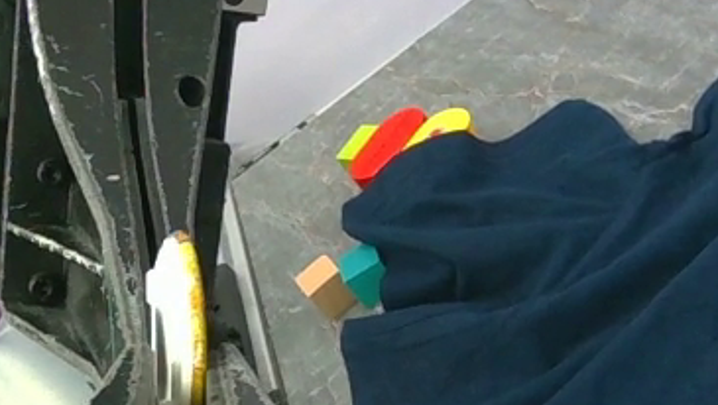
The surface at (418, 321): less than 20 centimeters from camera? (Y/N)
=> N
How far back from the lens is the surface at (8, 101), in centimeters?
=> Roughly 20.8 centimeters.
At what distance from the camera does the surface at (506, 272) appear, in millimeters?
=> Maybe 443 millimeters.
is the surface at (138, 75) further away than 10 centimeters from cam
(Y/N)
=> Y
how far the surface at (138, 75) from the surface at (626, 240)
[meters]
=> Straight line: 0.285 meters.
